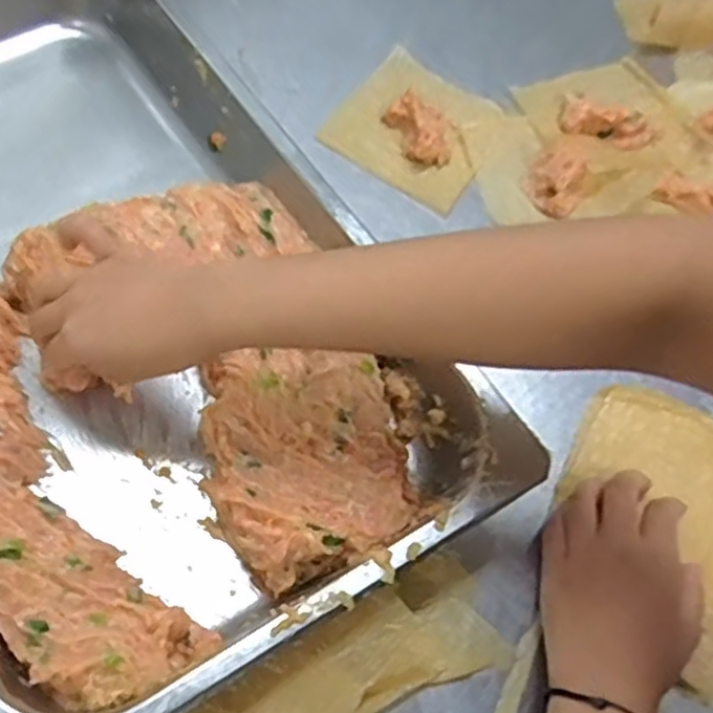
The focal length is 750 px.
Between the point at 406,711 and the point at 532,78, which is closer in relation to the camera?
the point at 406,711

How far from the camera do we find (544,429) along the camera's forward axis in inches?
20.16

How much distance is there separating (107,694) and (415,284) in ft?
0.819

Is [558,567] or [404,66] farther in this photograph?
[404,66]

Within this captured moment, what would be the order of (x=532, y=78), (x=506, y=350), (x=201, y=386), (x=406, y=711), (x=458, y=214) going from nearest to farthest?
(x=506, y=350) → (x=406, y=711) → (x=201, y=386) → (x=458, y=214) → (x=532, y=78)

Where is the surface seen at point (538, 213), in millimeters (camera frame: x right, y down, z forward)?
(128, -101, 603)

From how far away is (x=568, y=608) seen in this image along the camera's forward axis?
41.0 centimetres

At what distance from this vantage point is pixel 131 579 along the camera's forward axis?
0.405 m

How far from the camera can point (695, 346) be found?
1.084 ft

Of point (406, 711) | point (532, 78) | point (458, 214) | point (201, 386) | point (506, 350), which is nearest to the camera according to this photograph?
point (506, 350)

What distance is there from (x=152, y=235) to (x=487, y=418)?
235 mm

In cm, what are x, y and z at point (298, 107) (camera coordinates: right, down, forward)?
(-4.9, -19.0, 61.4)

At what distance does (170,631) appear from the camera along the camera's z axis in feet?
1.184

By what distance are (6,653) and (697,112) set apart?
2.054 ft

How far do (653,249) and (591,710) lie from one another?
0.213 m

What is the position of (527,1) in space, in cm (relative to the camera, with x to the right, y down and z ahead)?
(13.8, -29.7, 72.5)

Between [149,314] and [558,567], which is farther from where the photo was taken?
[558,567]

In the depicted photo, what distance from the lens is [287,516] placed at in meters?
0.403

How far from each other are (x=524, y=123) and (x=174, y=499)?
0.407 meters

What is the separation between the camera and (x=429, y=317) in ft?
1.195

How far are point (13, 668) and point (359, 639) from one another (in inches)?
7.13

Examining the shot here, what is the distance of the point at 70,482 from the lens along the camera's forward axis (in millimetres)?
430

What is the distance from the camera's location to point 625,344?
346mm
